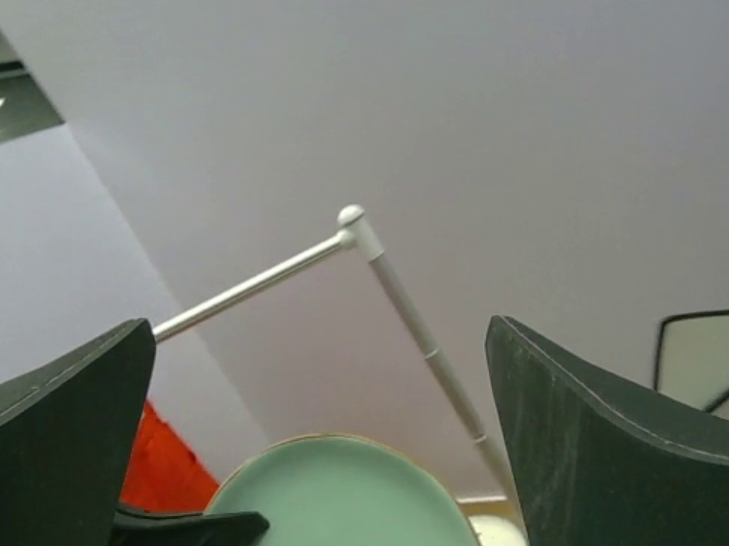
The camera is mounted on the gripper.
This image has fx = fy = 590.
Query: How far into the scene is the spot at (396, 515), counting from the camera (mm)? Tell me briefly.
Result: The depth is 373 mm.
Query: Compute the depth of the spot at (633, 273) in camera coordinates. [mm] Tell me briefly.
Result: Roughly 761 mm.
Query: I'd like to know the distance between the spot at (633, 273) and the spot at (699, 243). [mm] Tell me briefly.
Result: They're about 83 mm apart.
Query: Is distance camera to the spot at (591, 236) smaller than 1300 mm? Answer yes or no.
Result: yes
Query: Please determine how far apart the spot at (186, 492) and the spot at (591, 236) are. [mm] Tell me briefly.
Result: Approximately 686 mm.
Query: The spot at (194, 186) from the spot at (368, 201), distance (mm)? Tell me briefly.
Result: 334 mm
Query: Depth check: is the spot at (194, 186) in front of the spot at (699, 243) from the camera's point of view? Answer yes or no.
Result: no
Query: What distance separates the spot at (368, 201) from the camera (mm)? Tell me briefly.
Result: 881 mm.
